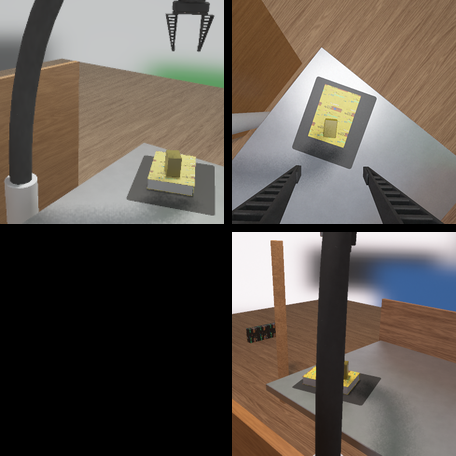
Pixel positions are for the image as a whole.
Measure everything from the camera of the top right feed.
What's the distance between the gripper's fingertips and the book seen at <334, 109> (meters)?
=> It's 0.359 meters.
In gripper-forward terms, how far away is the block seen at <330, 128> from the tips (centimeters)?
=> That'd be 29.4 centimeters.
